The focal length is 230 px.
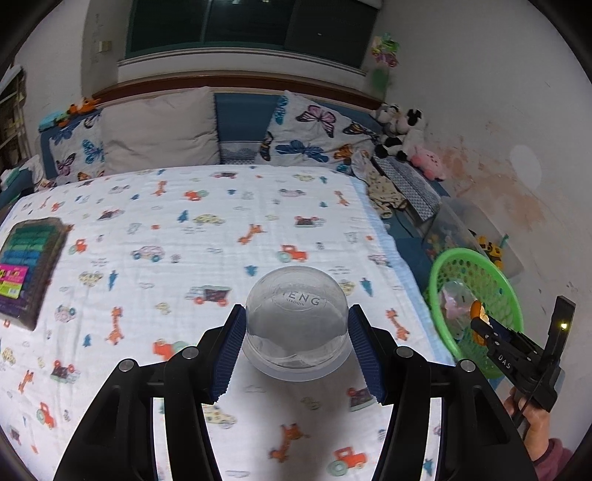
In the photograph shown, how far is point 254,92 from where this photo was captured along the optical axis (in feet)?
3.546

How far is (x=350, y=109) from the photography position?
1116mm

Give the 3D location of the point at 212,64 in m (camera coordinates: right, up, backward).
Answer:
(-0.622, 1.405, -1.184)

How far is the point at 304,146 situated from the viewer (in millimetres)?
1027

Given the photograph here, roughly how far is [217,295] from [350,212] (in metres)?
0.298

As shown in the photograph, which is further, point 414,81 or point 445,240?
point 414,81

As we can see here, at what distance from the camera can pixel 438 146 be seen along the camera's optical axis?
99.7 cm

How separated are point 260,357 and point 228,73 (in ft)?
5.100

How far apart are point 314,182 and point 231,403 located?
1.455ft

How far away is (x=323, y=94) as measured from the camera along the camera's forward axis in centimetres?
122.4

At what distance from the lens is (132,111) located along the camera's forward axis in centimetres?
68.6

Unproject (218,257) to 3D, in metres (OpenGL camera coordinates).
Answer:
(-0.108, -0.007, -0.307)

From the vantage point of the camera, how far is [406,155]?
1.048 meters

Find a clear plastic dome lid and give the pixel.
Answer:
[296, 325]

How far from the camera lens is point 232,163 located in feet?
3.631

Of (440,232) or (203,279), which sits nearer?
(203,279)

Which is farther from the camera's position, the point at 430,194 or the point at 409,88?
the point at 409,88

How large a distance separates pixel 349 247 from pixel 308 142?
841 mm
